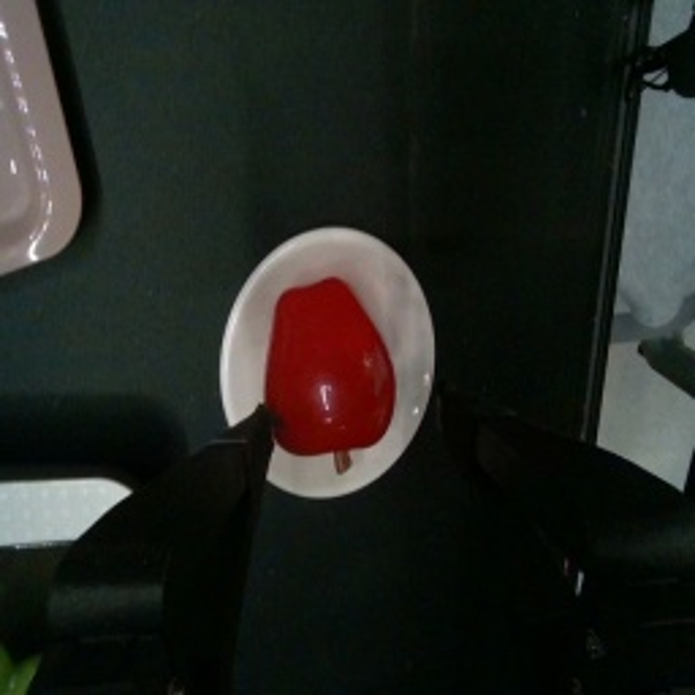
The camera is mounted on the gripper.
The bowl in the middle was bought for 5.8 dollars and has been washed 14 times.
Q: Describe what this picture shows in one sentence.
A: A shiny red fruit-like object with a short stem sits in a white oval bowl on a dark table, between the two black jaws of a gripper.
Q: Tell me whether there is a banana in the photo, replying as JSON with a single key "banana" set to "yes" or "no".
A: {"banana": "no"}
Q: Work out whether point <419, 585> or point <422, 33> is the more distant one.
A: My answer is point <419, 585>.
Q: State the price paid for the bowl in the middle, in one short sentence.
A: The bowl cost 5.8 dollars.
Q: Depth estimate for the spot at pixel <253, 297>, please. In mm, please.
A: Depth: 180 mm.
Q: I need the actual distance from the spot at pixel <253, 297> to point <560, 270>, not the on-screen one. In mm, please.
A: Just about 151 mm.
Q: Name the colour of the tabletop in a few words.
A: Very dark, nearly black
